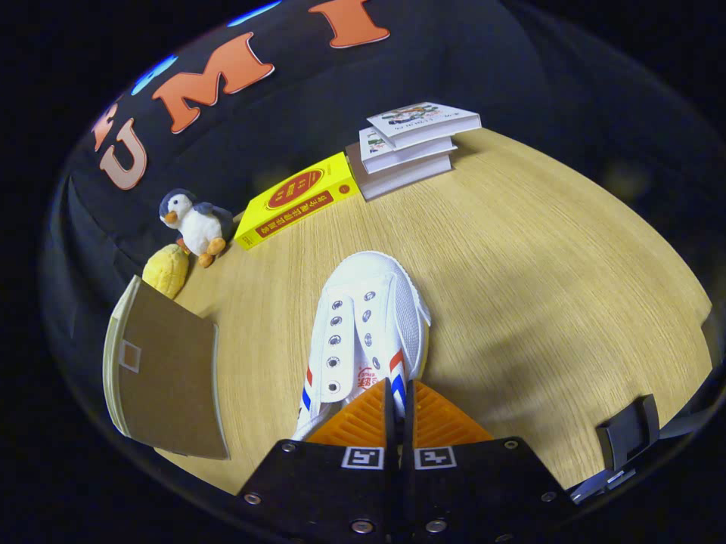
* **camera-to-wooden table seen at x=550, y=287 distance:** 0.184 m
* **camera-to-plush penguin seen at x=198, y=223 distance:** 0.478 m
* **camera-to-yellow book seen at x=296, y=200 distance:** 0.422 m
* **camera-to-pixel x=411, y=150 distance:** 0.341 m
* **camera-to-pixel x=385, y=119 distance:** 0.420 m
